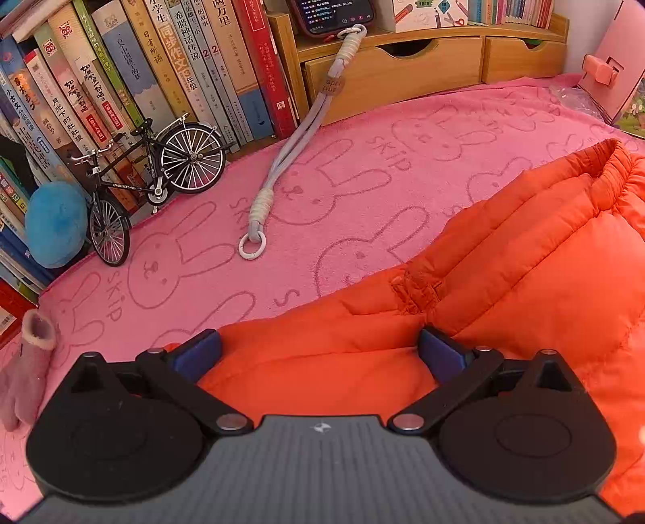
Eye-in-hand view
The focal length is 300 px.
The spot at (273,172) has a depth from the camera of 248 millimeters.
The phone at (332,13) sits 202 millimeters from the camera.
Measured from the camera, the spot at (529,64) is 290 millimeters away.
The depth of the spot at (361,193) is 230 millimeters.
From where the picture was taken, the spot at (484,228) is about 127 millimeters away.
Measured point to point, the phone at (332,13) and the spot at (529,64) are 317 millimeters apart.
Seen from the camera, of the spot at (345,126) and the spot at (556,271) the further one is the spot at (345,126).
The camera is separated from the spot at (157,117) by 235 millimeters.
